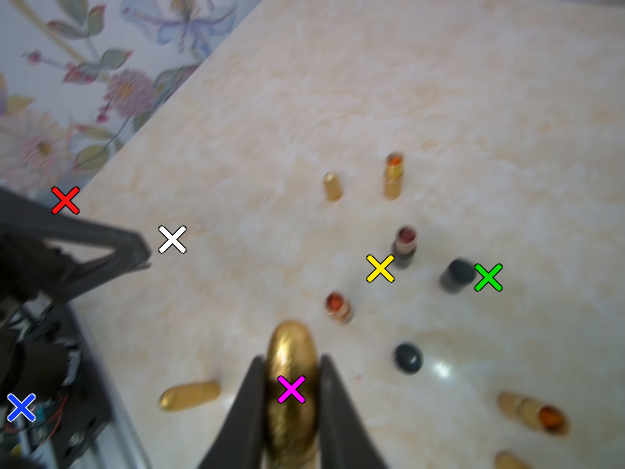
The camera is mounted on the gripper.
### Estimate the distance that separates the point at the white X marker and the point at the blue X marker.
approx. 10.7 inches

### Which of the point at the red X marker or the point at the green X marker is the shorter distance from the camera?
the point at the green X marker

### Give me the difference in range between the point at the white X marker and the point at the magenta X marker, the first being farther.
approx. 11.0 inches

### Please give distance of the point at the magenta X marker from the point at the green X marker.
approx. 9.7 inches

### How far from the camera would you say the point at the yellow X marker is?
approx. 11.1 inches

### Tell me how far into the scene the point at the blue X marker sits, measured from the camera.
approx. 12.4 inches

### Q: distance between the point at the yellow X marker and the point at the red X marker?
approx. 23.9 inches

